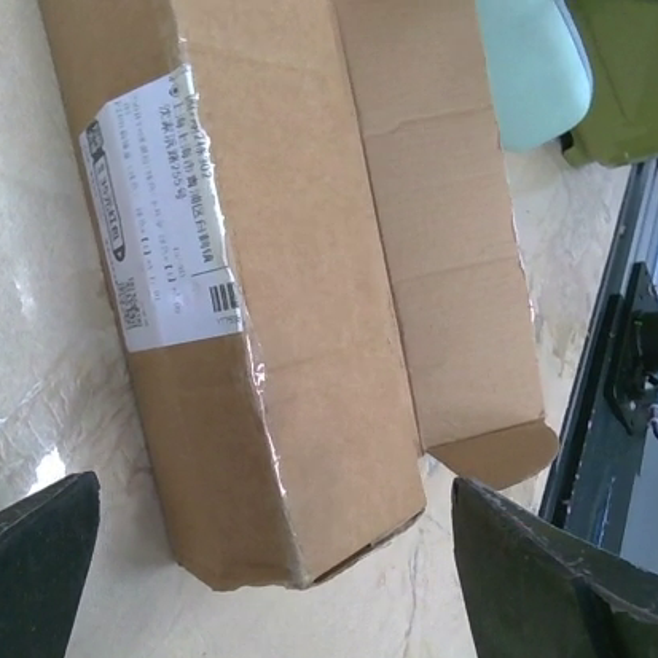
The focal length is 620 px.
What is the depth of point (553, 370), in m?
0.510
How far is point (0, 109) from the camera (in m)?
0.201
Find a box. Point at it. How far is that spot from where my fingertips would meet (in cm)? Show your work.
Where the fingertips would meet: at (272, 490), depth ≈ 14.8 cm
Box: at (220, 152), depth ≈ 17.7 cm
Ahead = object depth - fingertip depth = 17.7 - 14.8 = 2.9 cm
Right of the fingertips ≈ -1.6 cm
Down from the fingertips ≈ -9.2 cm
Straight-line distance = √(ahead² + right² + down²) = √(2.9² + (-1.6)² + (-9.2)²) = 9.8 cm
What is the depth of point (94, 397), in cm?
21.8
